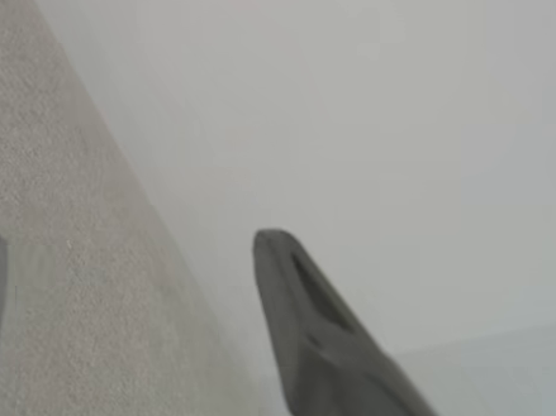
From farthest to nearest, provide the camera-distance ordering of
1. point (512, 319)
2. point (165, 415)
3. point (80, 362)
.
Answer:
point (512, 319) → point (165, 415) → point (80, 362)

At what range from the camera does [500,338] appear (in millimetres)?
915

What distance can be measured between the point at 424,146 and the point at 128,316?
17.32 inches

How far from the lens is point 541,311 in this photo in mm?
879

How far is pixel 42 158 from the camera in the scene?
314 millimetres

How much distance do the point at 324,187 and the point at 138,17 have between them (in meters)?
0.28

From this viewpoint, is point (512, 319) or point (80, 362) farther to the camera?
point (512, 319)

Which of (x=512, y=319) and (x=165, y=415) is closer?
(x=165, y=415)

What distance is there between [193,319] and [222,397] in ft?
0.21

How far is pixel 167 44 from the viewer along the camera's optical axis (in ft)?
1.98

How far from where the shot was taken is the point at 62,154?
342mm

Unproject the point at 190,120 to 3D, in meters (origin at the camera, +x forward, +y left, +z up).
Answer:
(0.657, 0.093, 0.093)

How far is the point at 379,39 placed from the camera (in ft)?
2.04

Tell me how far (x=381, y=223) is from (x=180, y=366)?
1.329 ft

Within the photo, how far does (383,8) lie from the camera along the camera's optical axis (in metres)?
0.60

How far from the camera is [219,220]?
2.448 feet

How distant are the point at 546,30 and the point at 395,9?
14.3cm

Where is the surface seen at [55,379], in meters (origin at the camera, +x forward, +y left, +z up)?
(0.265, 0.099, -0.078)

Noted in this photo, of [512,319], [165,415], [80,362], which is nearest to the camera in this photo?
[80,362]

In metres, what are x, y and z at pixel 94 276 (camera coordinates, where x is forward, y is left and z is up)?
(0.330, 0.101, -0.038)

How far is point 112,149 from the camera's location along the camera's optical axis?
0.44 meters

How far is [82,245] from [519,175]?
0.55 metres
